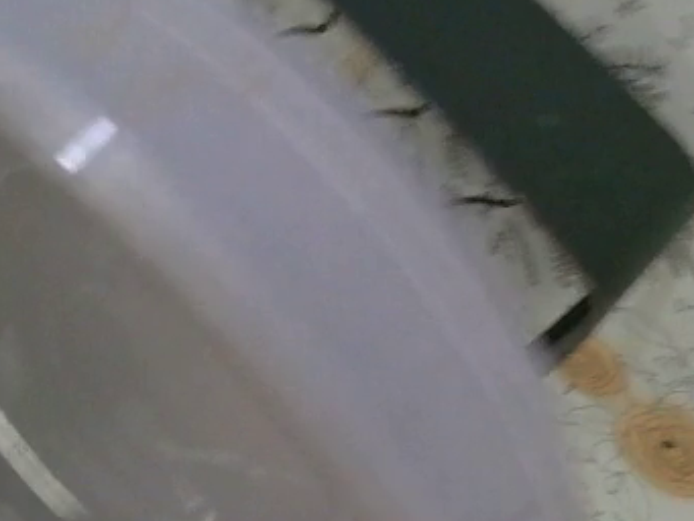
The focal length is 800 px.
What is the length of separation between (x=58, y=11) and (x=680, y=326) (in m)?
0.194

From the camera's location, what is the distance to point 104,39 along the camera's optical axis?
7.3 cm

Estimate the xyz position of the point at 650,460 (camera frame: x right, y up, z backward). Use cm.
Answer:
(10.3, -6.8, -25.5)

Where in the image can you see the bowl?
(123,344)

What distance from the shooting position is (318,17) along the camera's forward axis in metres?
0.259

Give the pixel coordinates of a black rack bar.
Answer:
(469, 58)

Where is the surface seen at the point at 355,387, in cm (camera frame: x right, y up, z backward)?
(0.1, -1.1, -6.6)

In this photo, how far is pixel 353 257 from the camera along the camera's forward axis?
7.4cm

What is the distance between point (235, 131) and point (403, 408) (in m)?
0.029

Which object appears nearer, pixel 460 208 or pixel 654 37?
pixel 654 37

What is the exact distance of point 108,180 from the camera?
0.063 m

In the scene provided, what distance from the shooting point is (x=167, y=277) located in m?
0.063

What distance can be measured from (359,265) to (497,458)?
0.023 meters

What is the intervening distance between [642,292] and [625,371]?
32mm

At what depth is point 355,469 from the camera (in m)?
0.064

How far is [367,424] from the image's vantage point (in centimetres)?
6.5

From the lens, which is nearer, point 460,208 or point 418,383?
point 418,383

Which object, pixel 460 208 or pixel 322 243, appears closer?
pixel 322 243

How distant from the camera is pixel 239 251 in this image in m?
0.066
